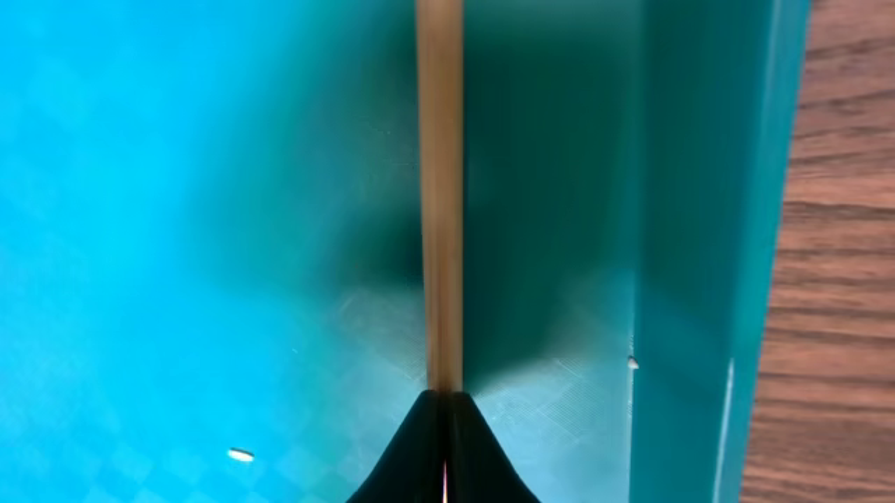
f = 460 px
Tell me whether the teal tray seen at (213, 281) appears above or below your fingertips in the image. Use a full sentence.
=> The teal tray seen at (213, 281) appears above the fingertips in the image.
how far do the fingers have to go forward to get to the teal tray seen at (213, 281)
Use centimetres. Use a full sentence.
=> The forward offset of the teal tray seen at (213, 281) from the gripper's fingertips along the gripper's axis is 2.1 centimetres.
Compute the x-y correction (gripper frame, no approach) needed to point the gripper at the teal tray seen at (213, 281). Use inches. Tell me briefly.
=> Move the gripper 2.1 inches left and 0.8 inches up.
